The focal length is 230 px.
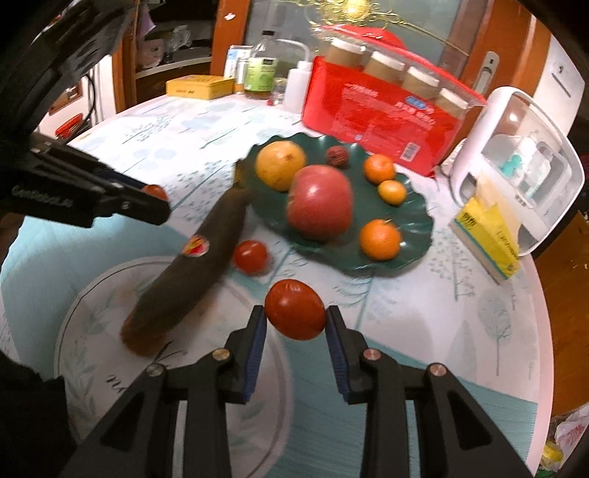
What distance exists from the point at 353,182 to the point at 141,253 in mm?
262

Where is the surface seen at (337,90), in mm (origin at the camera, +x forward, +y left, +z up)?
(296, -70, 269)

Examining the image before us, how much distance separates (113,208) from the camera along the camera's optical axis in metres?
0.09

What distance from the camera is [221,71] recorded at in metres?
0.50

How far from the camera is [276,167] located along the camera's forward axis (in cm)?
21.4

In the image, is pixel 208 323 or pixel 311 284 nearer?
pixel 208 323

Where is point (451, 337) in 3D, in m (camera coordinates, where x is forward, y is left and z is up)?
(0.177, -0.159, -0.086)

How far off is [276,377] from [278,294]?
6.7 cm

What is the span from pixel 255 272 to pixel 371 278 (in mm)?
107

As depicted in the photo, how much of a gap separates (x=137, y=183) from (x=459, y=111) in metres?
0.45

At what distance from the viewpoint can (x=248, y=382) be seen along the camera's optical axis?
0.07 m

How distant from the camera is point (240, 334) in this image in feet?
0.29

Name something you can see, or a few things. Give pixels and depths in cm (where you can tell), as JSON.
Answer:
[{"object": "clear cover", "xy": [523, 166]}, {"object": "big red apple", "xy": [319, 201], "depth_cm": 16.8}, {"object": "yellow round fruit", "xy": [281, 166], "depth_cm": 21.3}, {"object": "dark green leaf-shaped plate", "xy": [420, 217], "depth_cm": 25.3}, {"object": "yellow tissue pack", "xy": [490, 235]}, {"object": "white floral plate", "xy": [74, 313]}]

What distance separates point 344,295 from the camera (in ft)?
0.61

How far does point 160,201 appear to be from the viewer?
12.9 centimetres

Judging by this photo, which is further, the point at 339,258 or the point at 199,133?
the point at 199,133

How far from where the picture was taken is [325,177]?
0.17 m
